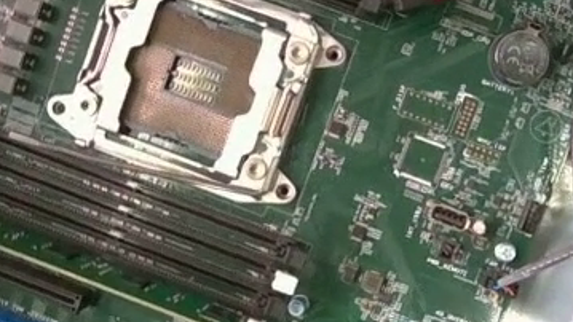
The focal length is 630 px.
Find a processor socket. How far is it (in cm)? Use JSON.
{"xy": [198, 67], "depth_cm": 24.3}
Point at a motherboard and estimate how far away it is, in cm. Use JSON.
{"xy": [155, 163], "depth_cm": 24.5}
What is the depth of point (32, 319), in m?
0.251
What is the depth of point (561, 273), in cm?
25.6
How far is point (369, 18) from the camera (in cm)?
24.0
